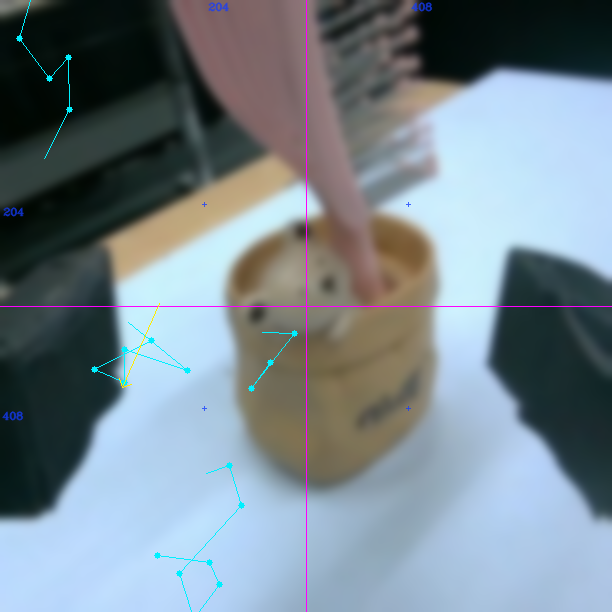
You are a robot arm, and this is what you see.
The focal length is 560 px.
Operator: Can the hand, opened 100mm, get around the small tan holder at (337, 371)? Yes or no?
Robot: Yes
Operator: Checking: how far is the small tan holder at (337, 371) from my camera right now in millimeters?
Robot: The camera is 182mm from the small tan holder at (337, 371).
